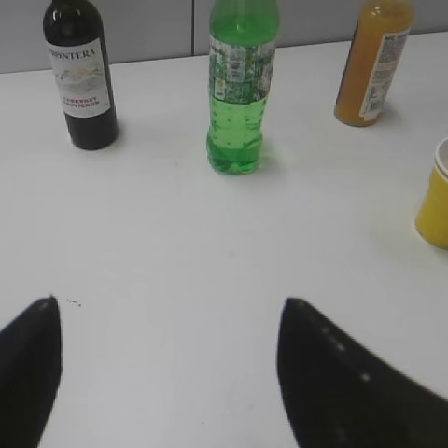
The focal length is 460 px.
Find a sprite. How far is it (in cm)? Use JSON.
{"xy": [240, 79], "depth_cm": 39.6}
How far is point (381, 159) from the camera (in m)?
0.499
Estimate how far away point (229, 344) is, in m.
0.353
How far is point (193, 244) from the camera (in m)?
0.422
